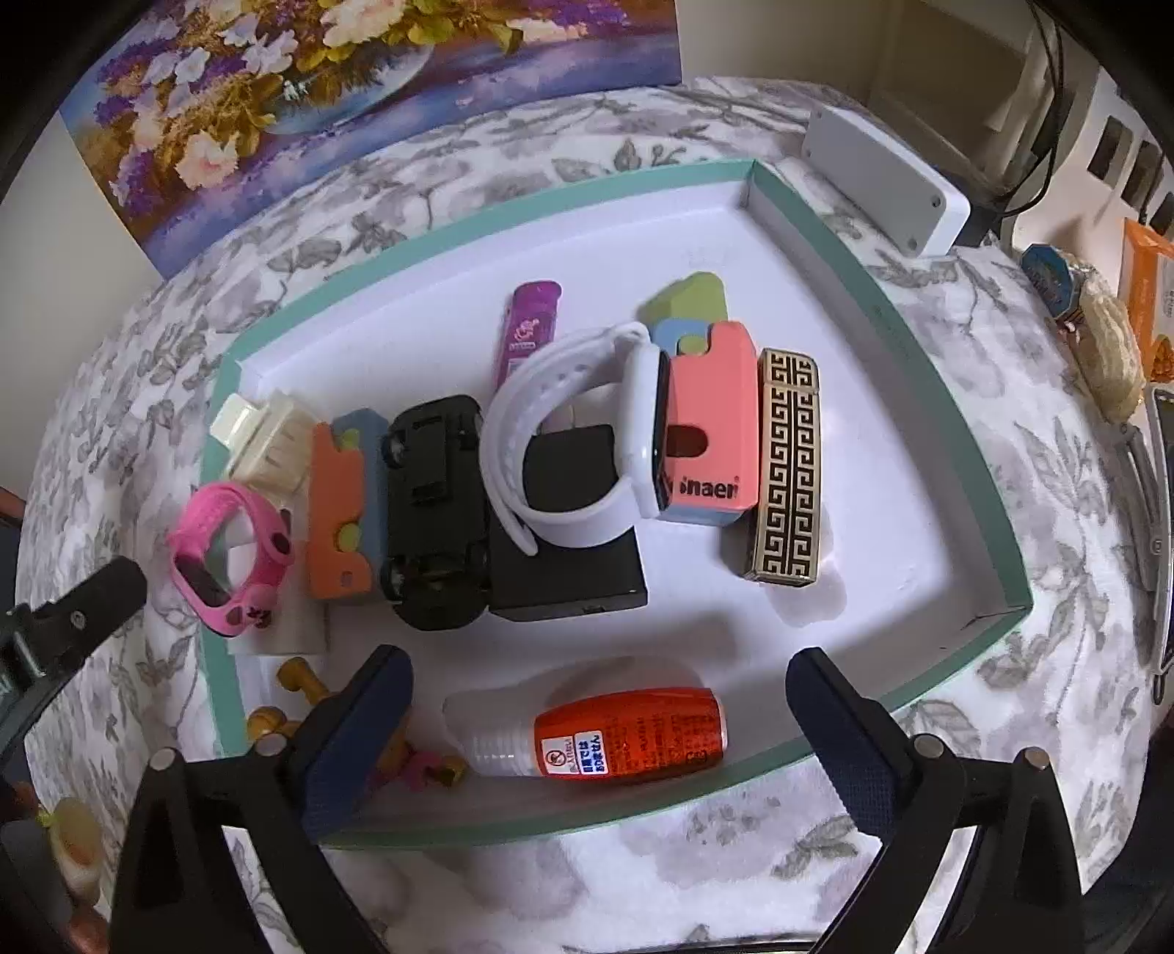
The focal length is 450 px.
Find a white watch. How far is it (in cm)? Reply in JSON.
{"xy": [572, 365], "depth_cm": 11.9}
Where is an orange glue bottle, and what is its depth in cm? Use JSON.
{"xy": [642, 733], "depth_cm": 10.9}
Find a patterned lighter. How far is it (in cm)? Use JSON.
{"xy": [784, 544], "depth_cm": 12.3}
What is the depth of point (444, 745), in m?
0.13
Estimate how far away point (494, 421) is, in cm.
11.1
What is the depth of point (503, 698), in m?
0.13
